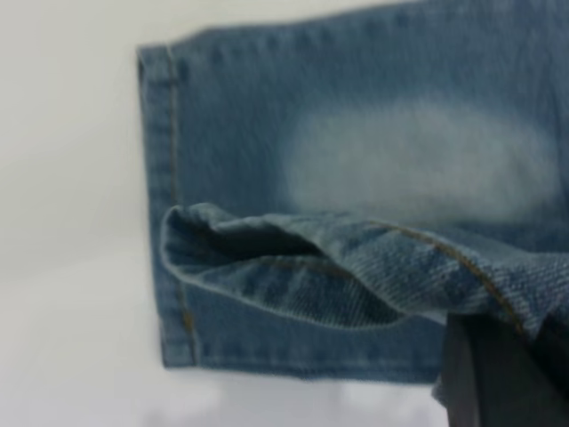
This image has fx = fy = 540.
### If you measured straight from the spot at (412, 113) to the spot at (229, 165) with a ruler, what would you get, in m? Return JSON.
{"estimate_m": 0.123}

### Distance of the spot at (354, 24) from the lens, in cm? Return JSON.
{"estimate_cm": 36.5}

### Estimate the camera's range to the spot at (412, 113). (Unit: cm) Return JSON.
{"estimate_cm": 35.3}

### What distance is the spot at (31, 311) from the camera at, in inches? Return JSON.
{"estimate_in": 12.0}

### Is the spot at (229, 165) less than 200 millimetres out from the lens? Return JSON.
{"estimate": false}

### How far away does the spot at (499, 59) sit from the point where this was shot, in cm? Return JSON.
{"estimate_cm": 36.6}

